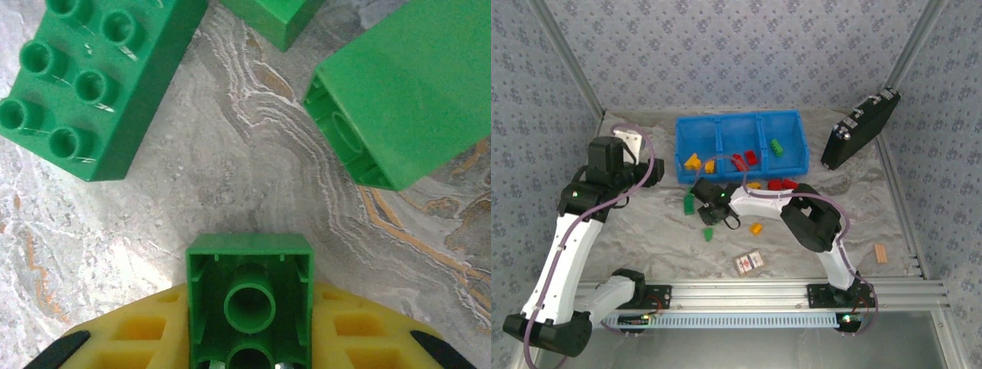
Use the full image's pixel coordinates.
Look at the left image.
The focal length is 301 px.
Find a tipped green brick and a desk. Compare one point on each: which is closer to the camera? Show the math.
Tipped green brick: pixel (406, 85), depth ≈ 6.1 cm
Desk: pixel (230, 153), depth ≈ 9.6 cm
Depths: 6.1 < 9.6
Closer to the camera: tipped green brick
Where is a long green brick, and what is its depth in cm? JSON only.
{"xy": [84, 77], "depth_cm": 7.6}
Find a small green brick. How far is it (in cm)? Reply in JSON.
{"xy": [250, 281], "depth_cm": 7.9}
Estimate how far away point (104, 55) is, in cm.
7.9
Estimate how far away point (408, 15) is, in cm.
6.0
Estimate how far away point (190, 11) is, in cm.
8.6
